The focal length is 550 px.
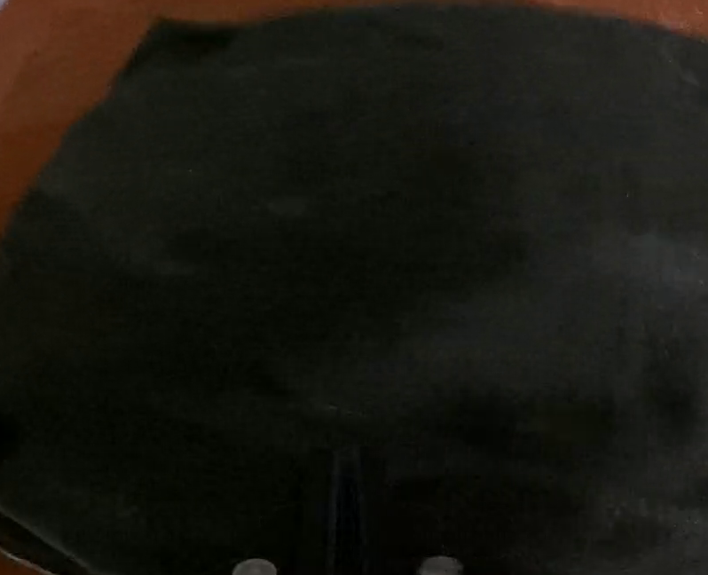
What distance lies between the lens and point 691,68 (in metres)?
0.182

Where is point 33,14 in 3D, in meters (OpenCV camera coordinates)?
(-0.492, -0.433, 0.666)

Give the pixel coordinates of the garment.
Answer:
(435, 271)

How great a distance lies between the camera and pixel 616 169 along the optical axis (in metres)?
0.177

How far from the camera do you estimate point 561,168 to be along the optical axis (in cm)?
18.3

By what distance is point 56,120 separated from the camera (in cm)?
41.3

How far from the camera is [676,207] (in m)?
0.160

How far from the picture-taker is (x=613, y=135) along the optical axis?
0.181m

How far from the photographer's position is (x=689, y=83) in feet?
0.587

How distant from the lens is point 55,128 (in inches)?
15.84
